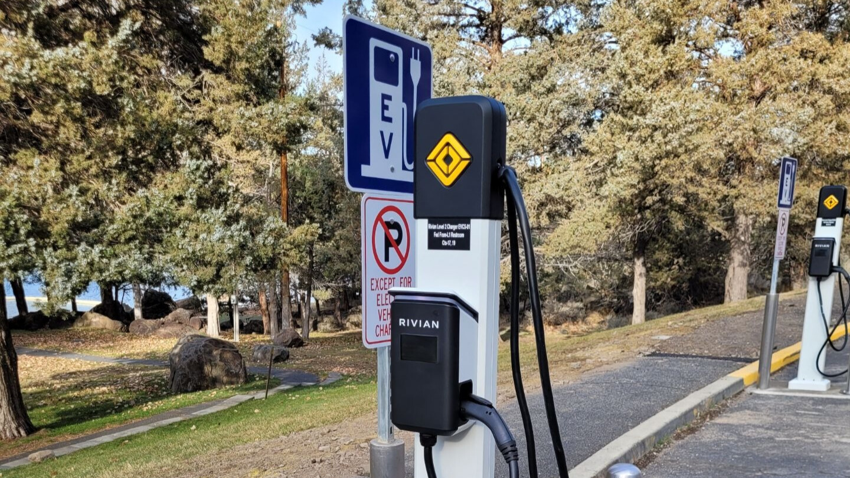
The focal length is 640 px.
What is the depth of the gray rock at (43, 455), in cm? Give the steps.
Endpoints: (27, 459), (54, 452)
True size ≈ 36.7 cm
Size in pixels = sqrt((54 - 27)^2 + (459 - 452)^2) = 28 px
Depth = focal length * true size / size in pixels = 640 * 36.7 / 28 = 838.9 cm
